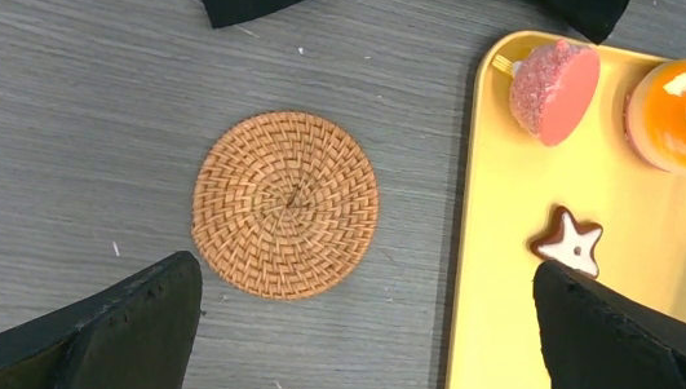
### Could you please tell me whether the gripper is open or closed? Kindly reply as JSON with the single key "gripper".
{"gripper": "open"}

### How far off is point (234, 224) from whoever took this picture, in centimeters? Digits only.
28.7

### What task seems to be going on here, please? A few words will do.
Possibly moving sweets between tray and mat

### depth of the woven coaster at (286, 204)
(in centimeters) Digits only.
29.2

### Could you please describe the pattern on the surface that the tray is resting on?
It has a grey wood-grain pattern of fine streaks.

